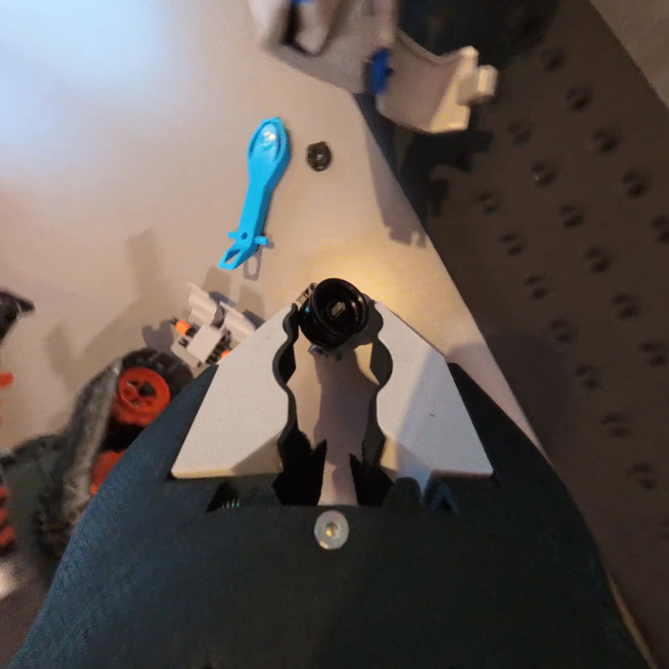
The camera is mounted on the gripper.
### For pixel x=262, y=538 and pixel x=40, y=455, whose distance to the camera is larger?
Pixel x=40, y=455.

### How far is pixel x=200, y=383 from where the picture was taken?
8.6cm.

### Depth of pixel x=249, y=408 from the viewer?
7.7cm.

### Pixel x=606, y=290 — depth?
11.6cm.

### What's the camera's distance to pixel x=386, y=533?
4.9cm.

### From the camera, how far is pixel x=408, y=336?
10.6cm.

